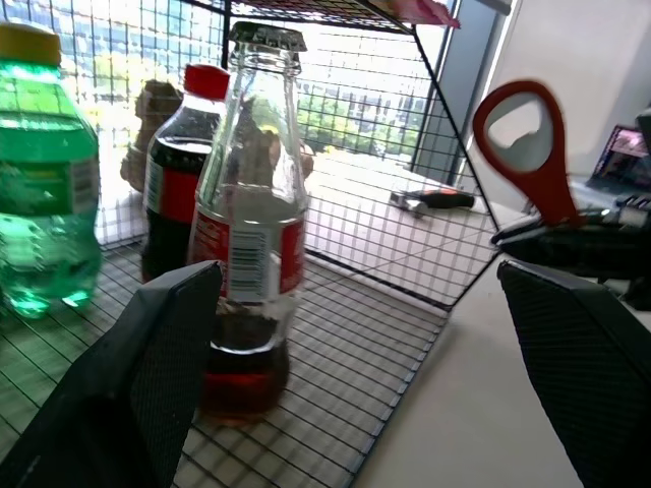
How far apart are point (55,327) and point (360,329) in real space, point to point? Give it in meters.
Roughly 0.192 m.
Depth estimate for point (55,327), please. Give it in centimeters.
Close to 22.7 cm.
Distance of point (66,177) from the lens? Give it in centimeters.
About 20.7 cm.
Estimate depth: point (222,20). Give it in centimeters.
Roughly 36.1 cm.
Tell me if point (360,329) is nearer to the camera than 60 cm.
yes
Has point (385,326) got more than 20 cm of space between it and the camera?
yes
